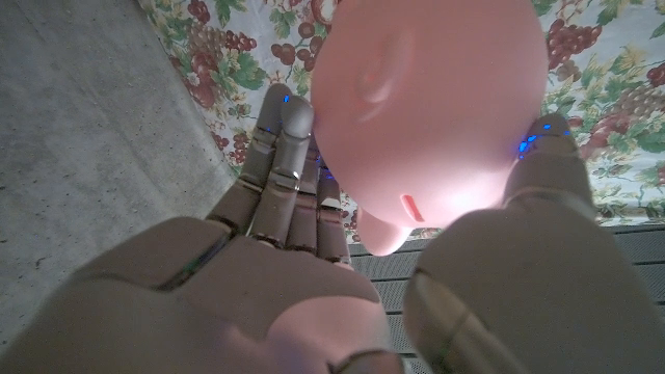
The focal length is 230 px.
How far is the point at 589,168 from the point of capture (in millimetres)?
559

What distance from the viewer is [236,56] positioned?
20.90 inches

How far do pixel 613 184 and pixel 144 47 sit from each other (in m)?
1.155

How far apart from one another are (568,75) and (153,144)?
2.913 ft

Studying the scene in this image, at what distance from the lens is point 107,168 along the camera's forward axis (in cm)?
43.3

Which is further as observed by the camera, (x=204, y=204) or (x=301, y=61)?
(x=204, y=204)

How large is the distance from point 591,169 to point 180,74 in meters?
1.026

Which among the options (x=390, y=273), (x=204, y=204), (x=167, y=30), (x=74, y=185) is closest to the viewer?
(x=74, y=185)

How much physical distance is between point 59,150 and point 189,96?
11.87 inches

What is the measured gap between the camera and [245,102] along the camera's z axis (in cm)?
59.1

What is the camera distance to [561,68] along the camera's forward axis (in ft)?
1.508

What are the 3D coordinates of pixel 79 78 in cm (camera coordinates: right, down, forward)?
(-45.2, -19.0, 40.9)

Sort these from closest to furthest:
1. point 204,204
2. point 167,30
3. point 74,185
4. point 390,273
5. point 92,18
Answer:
point 74,185
point 92,18
point 167,30
point 204,204
point 390,273

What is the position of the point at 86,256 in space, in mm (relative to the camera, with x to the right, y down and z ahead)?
(-418, 94, 389)

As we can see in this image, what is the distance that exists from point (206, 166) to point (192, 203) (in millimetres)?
110

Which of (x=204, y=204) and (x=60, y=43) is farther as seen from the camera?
(x=204, y=204)

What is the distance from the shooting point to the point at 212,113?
0.625 m

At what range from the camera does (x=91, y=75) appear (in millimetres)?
428

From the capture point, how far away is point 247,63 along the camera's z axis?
537 mm

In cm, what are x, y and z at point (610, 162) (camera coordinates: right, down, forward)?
(64.1, -7.0, 54.4)

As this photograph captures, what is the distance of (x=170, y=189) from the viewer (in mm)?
558

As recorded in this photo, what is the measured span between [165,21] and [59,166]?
34.6 centimetres

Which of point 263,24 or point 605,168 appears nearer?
point 263,24
